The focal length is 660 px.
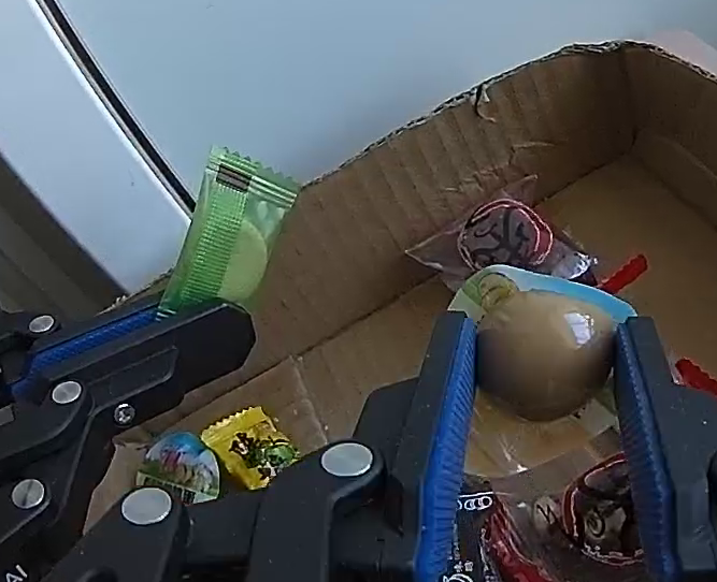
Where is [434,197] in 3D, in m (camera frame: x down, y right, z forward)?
(-0.034, 0.027, 0.237)

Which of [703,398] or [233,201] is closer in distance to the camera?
[703,398]

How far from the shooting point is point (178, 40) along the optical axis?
20.7cm

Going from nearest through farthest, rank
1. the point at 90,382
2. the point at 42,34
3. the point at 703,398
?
the point at 703,398 < the point at 90,382 < the point at 42,34

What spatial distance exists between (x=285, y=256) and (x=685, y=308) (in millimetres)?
139

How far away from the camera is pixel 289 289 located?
243mm

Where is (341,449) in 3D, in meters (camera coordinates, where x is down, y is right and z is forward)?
(0.021, -0.003, 0.088)

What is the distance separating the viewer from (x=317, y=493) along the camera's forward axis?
0.081m

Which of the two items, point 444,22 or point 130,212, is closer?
point 130,212

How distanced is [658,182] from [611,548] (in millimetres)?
149

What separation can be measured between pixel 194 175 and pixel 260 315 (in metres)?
0.057

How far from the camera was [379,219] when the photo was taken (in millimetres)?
236

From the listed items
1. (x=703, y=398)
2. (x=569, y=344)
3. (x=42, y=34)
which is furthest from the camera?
(x=42, y=34)

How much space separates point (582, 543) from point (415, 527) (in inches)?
3.85

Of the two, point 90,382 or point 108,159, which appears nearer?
point 90,382

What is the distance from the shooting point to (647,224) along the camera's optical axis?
0.746 feet

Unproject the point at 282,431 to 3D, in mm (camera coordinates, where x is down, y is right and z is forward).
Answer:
(52, -30, 242)

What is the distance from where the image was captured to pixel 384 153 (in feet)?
0.730

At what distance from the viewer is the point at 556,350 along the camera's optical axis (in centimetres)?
11.3

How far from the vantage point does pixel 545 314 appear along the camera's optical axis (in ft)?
0.381

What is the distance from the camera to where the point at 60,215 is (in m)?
0.215

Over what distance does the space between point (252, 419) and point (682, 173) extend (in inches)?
7.24

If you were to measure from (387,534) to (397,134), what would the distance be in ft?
0.541
